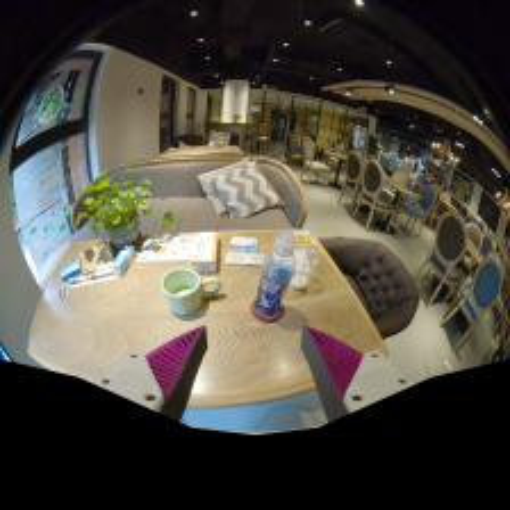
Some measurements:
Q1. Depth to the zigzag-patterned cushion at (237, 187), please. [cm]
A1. That's 136.7 cm.

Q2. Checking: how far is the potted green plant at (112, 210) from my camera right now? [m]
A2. 0.524 m.

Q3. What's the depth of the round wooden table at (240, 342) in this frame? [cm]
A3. 43.3 cm, roughly.

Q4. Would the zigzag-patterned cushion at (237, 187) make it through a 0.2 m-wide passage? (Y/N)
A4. N

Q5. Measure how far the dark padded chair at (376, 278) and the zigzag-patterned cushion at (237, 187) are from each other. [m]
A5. Roughly 1.079 m in a straight line.

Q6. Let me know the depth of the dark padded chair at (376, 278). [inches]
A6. I'd estimate 35.4 in.

